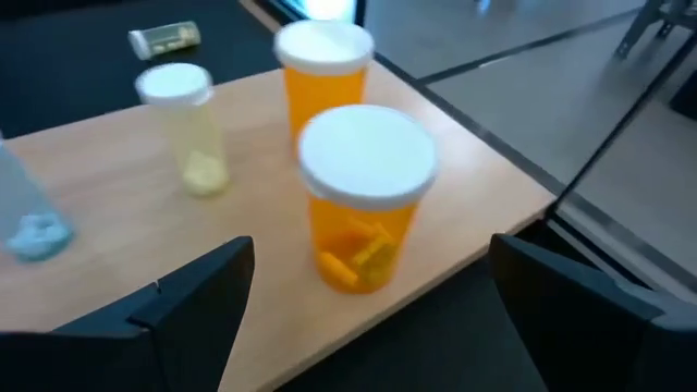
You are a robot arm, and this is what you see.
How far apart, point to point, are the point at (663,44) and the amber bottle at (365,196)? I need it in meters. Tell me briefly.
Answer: Best guess: 3.153 m.
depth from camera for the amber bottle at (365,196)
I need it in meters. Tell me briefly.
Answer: The depth is 0.102 m.
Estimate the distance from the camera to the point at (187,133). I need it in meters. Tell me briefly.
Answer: The point at (187,133) sits about 0.151 m away.
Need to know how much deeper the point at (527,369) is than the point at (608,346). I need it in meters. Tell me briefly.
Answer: by 0.105 m
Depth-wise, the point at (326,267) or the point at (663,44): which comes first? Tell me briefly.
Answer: The point at (326,267) is the nearer one.
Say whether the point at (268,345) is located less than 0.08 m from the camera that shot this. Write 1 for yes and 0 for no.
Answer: 0
